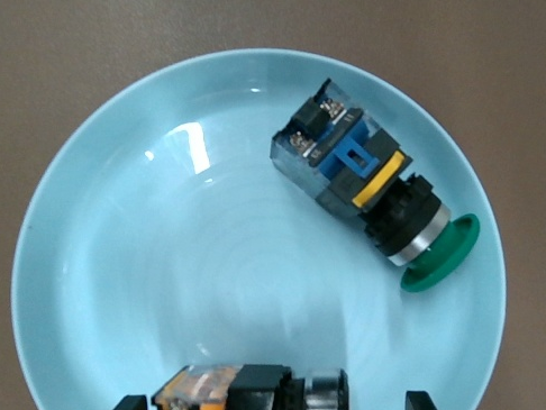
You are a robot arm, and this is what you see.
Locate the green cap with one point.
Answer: (442, 254)
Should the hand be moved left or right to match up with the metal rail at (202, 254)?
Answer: no metal rail in view
